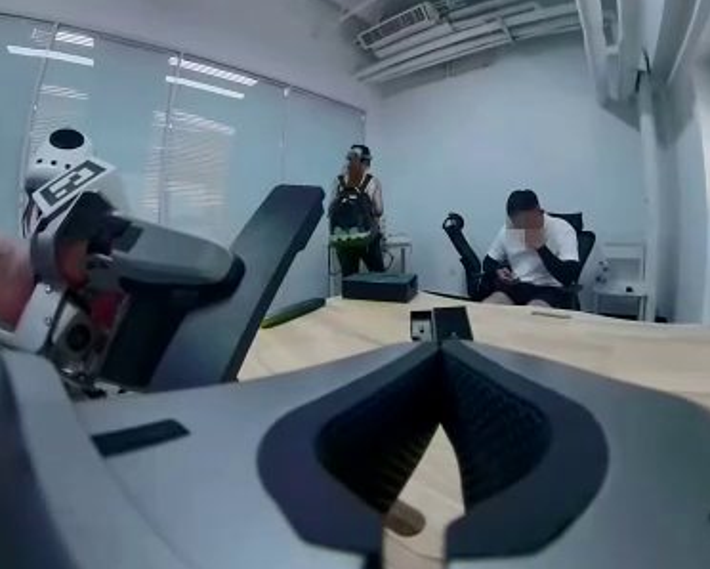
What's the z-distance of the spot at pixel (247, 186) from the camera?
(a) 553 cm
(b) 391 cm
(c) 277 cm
c
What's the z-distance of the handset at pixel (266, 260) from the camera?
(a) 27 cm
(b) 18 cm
b
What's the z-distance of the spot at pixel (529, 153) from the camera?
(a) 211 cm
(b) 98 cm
a
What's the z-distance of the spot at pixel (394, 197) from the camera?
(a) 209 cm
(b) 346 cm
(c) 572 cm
b
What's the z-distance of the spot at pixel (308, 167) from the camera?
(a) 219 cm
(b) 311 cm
b
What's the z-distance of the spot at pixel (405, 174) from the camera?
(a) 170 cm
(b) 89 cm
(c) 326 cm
c
